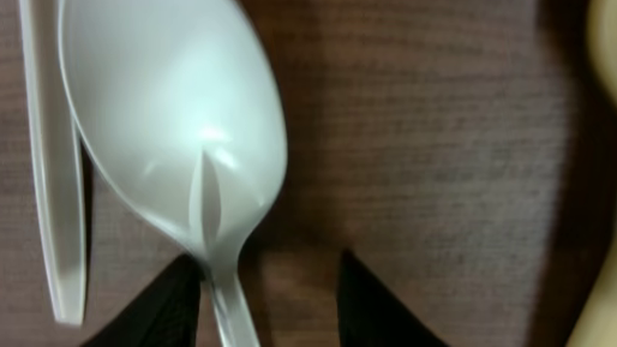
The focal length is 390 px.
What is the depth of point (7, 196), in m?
0.091
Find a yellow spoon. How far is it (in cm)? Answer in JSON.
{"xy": [616, 322], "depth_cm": 9.2}
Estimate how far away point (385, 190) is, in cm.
8.6
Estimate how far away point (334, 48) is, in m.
0.074
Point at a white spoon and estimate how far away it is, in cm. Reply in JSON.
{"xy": [171, 87], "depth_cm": 7.5}
